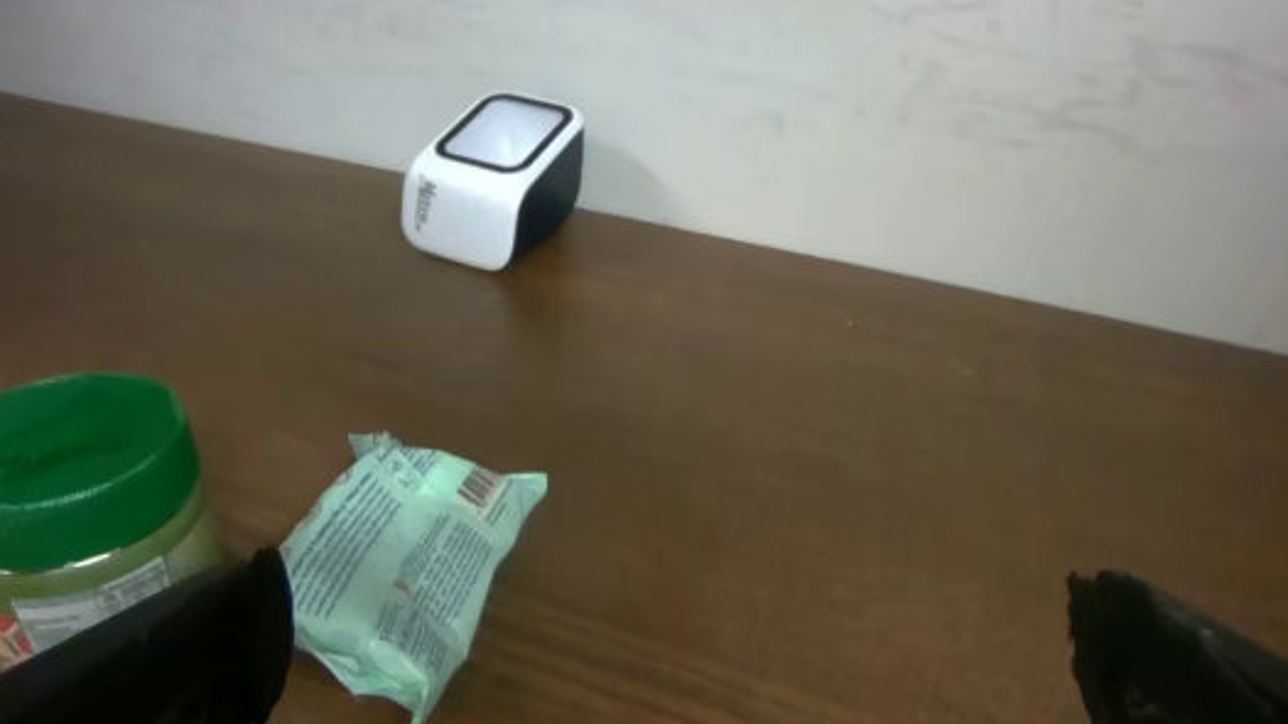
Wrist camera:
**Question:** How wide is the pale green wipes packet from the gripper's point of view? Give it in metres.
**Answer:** 0.066 m

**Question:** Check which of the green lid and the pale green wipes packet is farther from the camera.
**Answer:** the pale green wipes packet

